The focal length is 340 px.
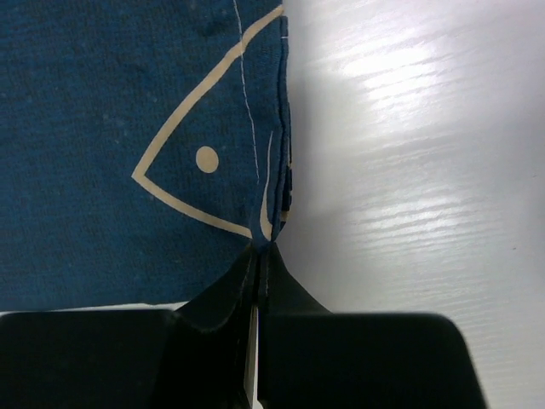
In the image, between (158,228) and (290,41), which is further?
(158,228)

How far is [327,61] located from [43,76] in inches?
4.59

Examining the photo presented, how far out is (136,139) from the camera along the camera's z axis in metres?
0.14

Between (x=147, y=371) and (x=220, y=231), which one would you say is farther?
(x=220, y=231)

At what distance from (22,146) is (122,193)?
0.161ft

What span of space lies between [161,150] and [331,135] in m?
0.07

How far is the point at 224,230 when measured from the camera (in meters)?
0.15

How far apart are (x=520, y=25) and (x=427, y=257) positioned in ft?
0.29

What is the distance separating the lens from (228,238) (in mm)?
151

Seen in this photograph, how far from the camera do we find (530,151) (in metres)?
0.12

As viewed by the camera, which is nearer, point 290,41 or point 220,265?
point 290,41

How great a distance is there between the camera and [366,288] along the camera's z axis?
0.479ft

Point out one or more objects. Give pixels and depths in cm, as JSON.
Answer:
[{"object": "fish drawing", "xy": [200, 162], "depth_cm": 14.3}]

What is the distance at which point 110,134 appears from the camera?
5.60 inches

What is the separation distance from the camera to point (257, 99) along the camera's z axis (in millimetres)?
132

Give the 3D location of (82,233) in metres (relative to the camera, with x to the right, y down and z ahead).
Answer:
(-0.090, 0.012, 0.156)

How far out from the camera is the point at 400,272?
14.2cm

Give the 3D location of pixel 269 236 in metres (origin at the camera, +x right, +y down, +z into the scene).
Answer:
(-0.002, 0.012, 0.137)
